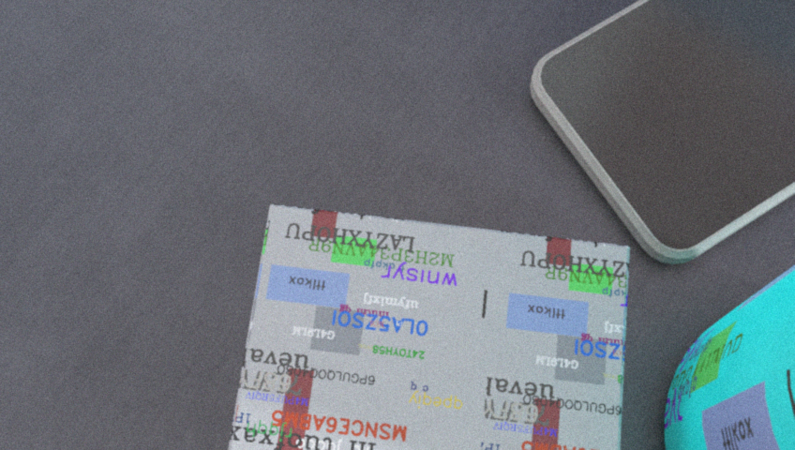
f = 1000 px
1. Note to self: check how much farther the surface at 610,70 is from the camera than the surface at 733,372. Tell me briefly.
7.6 cm behind.
2. camera to the surface at 171,241 distance pls
Tell me briefly.
It's 26.7 cm away.
3. distance from camera to the surface at 80,70? Tell me briefly.
It's roughly 28.3 cm from the lens.
4. quick q: the surface at 291,197 under 13 cm from the cam? Return a boolean.
false
5. I'd like the distance from the camera to the surface at 663,0. Tell me briefly.
About 28.3 cm from the camera.
6. How far is the surface at 88,135 from me, looking through this camera? Tell me briefly.
27.7 cm.
